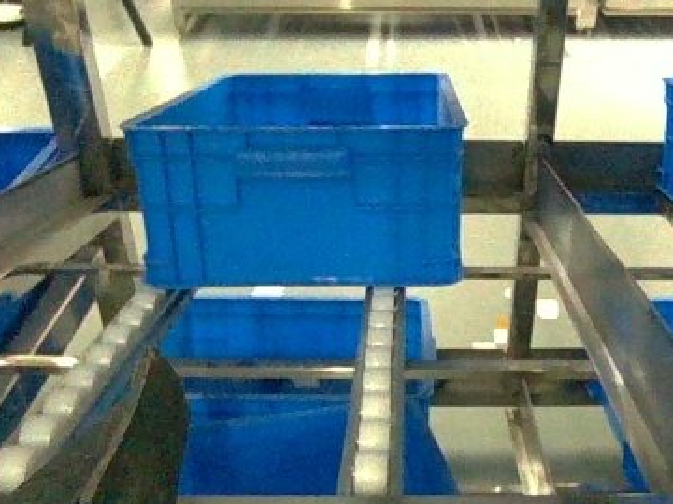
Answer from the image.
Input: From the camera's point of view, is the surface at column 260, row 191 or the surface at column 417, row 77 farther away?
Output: the surface at column 417, row 77
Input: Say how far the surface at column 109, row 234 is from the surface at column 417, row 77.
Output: roughly 0.511m
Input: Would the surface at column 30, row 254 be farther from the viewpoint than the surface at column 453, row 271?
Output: yes
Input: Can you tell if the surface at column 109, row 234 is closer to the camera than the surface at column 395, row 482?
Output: no
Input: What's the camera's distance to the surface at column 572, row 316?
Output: roughly 0.766m
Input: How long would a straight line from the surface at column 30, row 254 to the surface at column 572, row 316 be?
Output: roughly 0.639m
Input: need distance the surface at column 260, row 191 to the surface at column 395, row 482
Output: roughly 0.321m
